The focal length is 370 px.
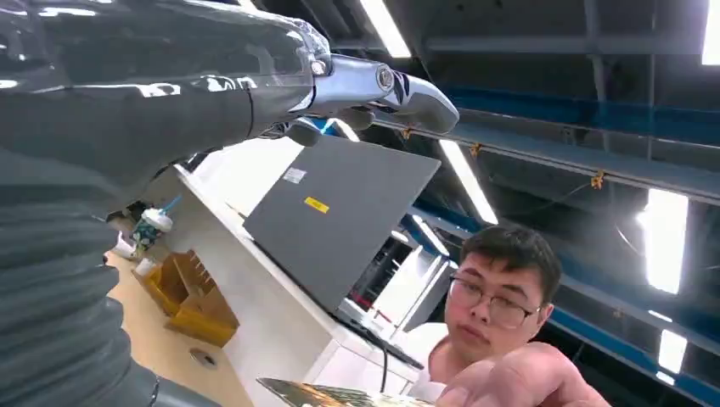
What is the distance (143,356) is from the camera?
57.4cm

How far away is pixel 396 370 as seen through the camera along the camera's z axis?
50.5 cm

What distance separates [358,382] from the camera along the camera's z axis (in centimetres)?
46.8
